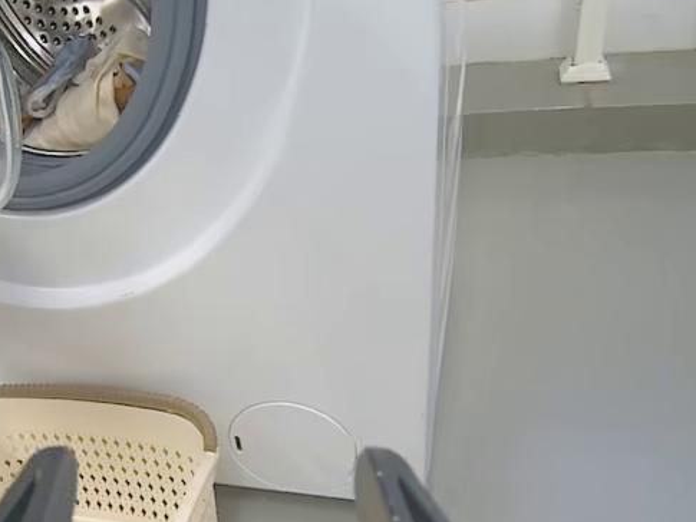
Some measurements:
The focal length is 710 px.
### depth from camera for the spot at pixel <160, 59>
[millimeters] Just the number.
416

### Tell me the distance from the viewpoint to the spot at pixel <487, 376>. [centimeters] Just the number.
72.8

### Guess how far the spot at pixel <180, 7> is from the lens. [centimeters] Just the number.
40.2

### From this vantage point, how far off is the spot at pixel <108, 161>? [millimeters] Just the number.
460

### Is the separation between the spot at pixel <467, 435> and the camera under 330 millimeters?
No.

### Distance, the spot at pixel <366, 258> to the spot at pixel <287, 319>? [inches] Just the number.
2.9

